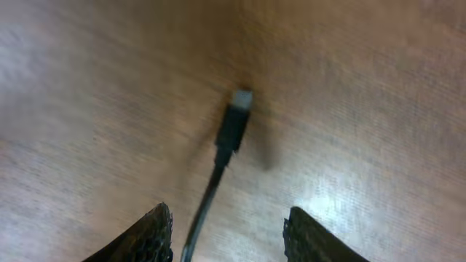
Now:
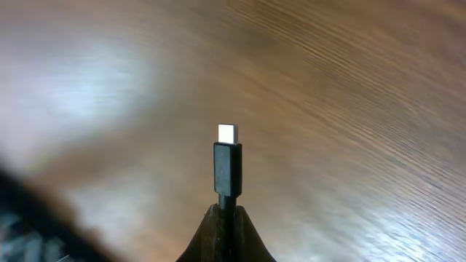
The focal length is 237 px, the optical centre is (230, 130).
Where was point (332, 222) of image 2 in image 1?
[259, 222]
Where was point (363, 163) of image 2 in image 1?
[287, 147]
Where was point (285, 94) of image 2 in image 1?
[169, 61]
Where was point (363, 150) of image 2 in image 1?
[286, 130]
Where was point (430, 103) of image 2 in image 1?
[360, 58]
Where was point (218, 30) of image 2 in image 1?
out of view
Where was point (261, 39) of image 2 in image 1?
out of view
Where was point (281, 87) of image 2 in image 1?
[160, 51]
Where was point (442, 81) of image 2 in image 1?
[373, 25]
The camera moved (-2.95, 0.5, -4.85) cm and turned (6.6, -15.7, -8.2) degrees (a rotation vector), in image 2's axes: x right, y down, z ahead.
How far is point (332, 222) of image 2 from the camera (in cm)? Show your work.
Same point in image 1: (259, 222)
Lens distortion: small
Without the rotation = (259, 222) rotated by (-6.6, 15.7, 8.2) degrees = (315, 272)
Shift in y = 272 - 222 = 50 px
Pixels from centre = 272 - 130 = 142 px
Depth = (focal length * move down - pixels from centre * move ahead) / shift = (237 * 0.5 - 142 * (-4.85)) / 50 = (118.5 - (-688.7)) / 50 = 807.2 / 50 = 16.1 cm
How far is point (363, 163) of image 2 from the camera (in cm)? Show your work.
Same point in image 1: (287, 147)
Lens distortion: small
Without the rotation = (287, 147) rotated by (-6.6, 15.7, 8.2) degrees = (359, 193)
Shift in y = 193 - 163 = 30 px
Pixels from centre = 193 - 130 = 63 px
Depth = (focal length * move down - pixels from centre * move ahead) / shift = (237 * 0.5 - 63 * (-4.85)) / 30 = (118.5 - (-305.55)) / 30 = 424.05 / 30 = 14.1 cm
